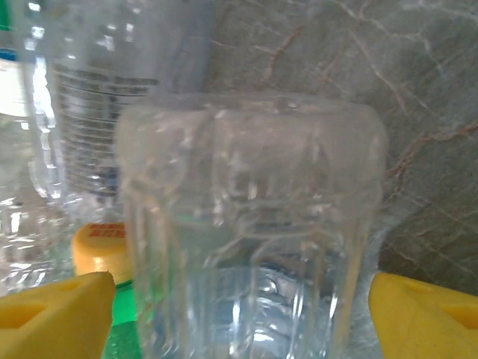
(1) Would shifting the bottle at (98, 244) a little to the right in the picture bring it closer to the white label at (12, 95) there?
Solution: no
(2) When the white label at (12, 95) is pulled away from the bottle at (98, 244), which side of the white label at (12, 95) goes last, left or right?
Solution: right
